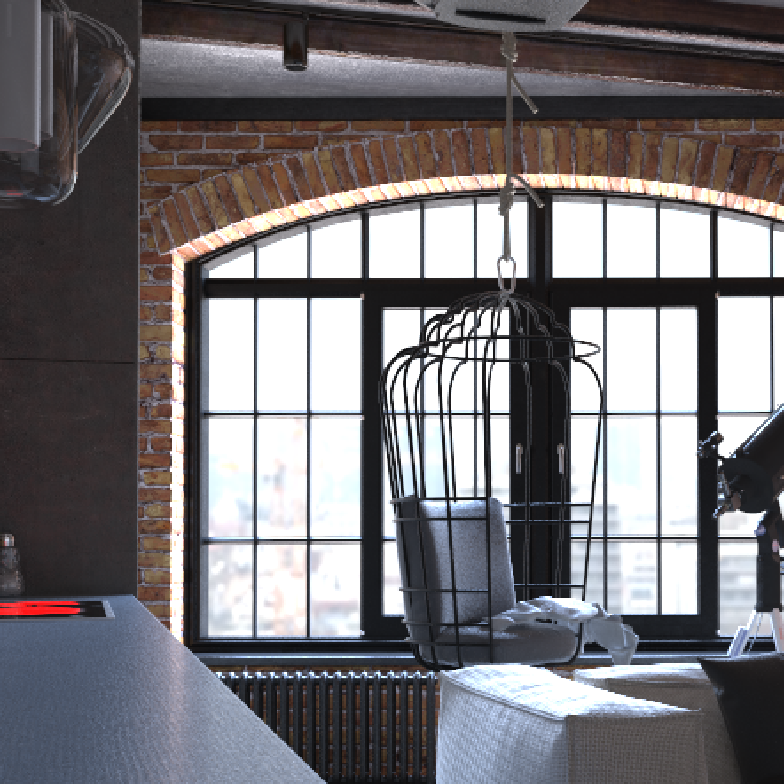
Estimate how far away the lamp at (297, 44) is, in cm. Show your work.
Edge pixels: (295, 19), (295, 71)
True size ≈ 17.4 cm
Size in the image = 71 - 19 = 52 px
Focal length ≈ 1570 px
Depth = focal length * true size / size in the image = 1570 * 17.4 / 52 = 525.3 cm
